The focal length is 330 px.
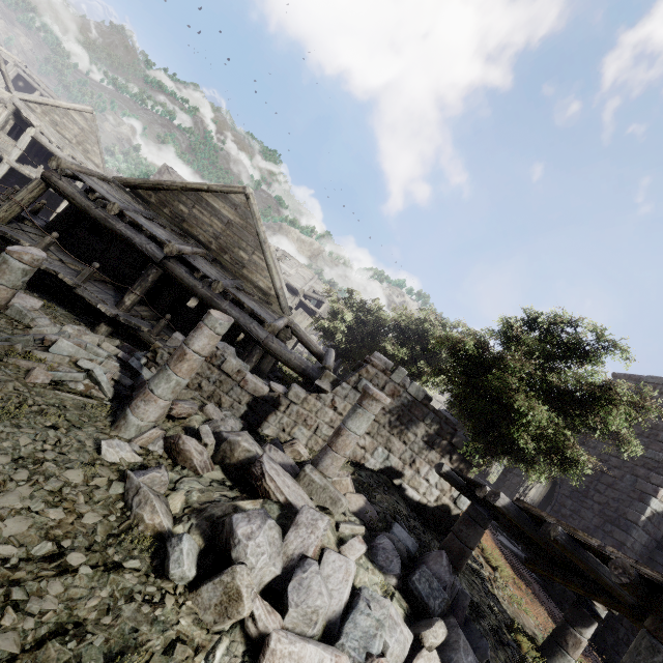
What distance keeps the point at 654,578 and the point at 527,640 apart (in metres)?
6.34

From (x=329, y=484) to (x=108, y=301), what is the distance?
9.01m

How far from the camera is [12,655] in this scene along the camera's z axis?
8.86ft

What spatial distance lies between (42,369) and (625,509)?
18659 millimetres

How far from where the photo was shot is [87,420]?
19.2ft

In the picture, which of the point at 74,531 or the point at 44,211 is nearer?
the point at 74,531

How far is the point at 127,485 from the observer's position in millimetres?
4770

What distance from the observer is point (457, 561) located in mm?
6895

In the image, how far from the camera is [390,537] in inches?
251

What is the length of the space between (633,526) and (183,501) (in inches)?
605

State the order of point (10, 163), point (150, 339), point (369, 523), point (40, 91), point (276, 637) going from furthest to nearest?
point (40, 91), point (10, 163), point (150, 339), point (369, 523), point (276, 637)

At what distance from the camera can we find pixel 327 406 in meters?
9.28

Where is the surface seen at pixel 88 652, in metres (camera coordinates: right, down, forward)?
(-2.17, 2.87, 2.97)

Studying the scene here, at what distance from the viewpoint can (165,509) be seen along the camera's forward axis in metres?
4.65

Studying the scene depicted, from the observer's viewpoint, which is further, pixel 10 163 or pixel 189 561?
pixel 10 163

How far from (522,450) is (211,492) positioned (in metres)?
8.80

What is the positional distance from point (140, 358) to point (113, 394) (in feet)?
5.56

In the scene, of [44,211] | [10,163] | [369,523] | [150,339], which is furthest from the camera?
[44,211]

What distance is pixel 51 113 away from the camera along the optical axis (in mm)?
22438

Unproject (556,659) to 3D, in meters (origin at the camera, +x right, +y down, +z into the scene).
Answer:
(5.03, 7.32, 7.40)

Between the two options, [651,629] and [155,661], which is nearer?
[155,661]

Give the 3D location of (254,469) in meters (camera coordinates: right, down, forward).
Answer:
(-1.33, 2.39, 5.72)

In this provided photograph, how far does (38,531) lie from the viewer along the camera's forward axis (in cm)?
367
